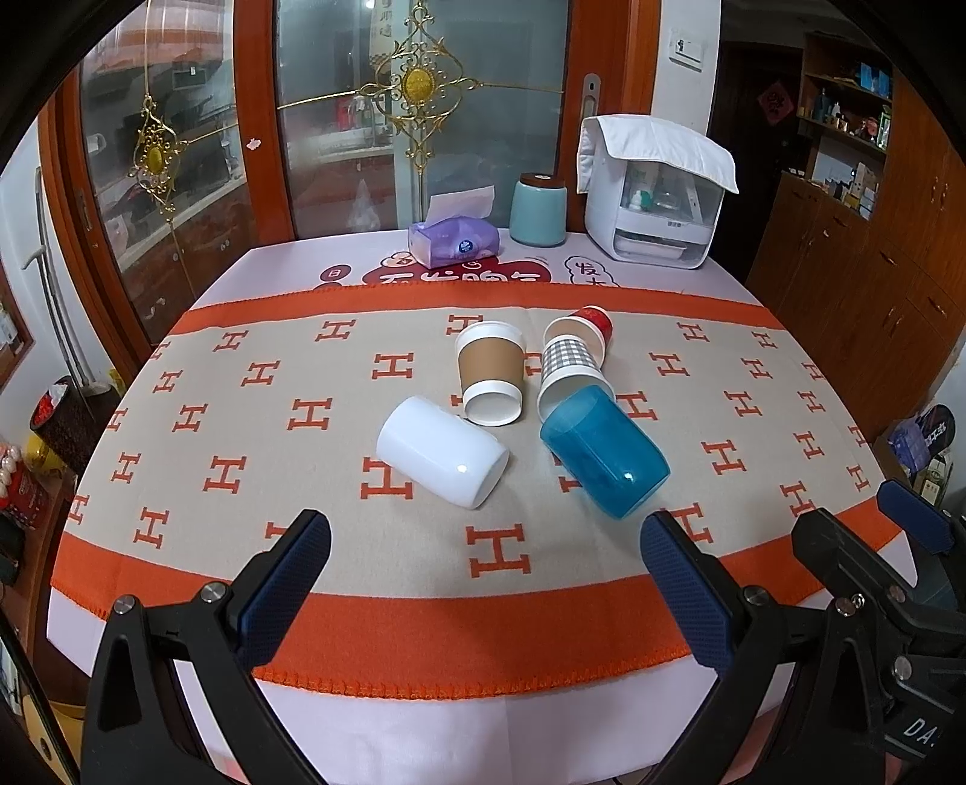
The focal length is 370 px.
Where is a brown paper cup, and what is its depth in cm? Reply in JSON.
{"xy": [488, 347], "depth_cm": 34.9}
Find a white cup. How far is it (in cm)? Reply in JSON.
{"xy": [451, 456], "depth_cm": 27.6}
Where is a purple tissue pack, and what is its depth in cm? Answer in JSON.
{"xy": [460, 238], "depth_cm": 57.6}
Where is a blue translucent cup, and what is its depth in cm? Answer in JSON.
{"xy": [595, 439], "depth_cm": 28.8}
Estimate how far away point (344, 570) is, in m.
0.256
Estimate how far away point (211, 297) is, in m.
0.546
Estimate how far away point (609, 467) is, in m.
0.279
